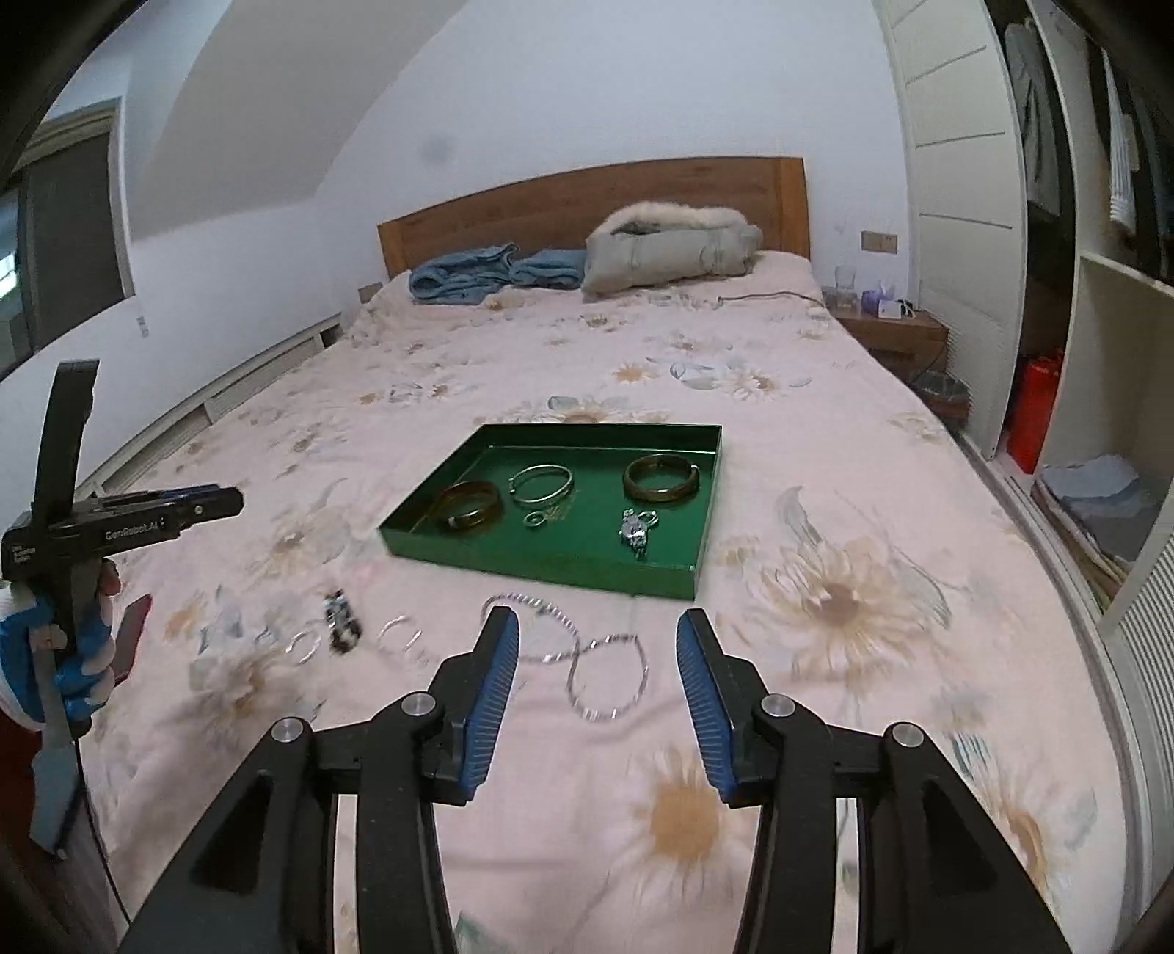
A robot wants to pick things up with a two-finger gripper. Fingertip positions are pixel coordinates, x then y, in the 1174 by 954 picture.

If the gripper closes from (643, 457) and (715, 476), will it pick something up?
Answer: No

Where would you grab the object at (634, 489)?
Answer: [[617, 484], [706, 476]]

